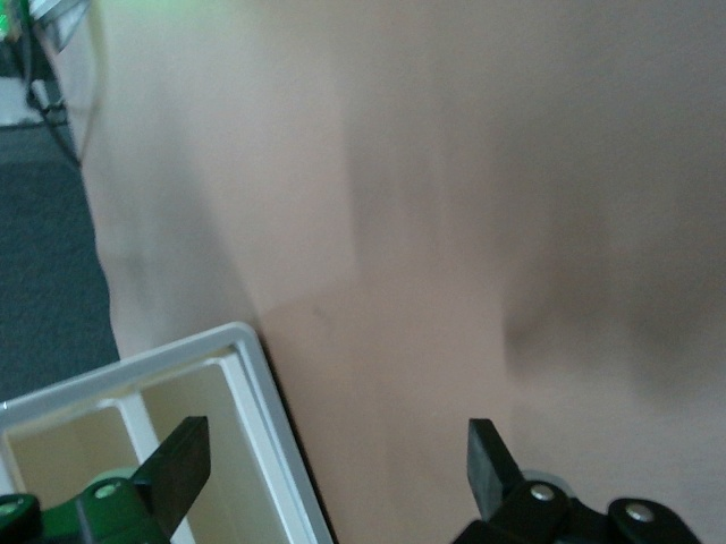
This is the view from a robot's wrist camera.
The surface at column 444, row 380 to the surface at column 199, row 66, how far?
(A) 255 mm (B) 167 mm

(A) 255 mm

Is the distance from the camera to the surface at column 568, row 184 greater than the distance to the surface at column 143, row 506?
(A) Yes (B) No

(A) Yes

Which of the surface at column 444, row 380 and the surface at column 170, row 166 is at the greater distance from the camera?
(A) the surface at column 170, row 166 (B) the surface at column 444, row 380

(A) the surface at column 170, row 166

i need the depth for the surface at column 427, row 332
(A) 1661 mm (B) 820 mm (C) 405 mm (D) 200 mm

(D) 200 mm

